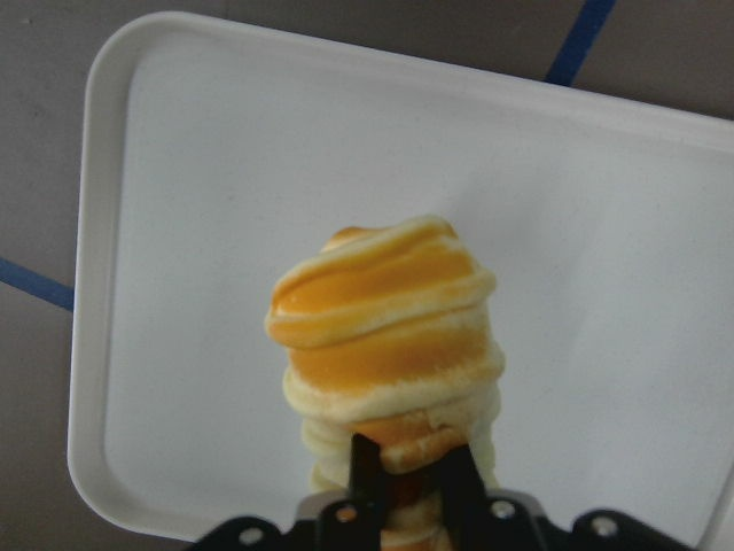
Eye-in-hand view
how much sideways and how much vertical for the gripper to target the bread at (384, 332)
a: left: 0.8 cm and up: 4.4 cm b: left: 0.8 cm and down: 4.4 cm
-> a
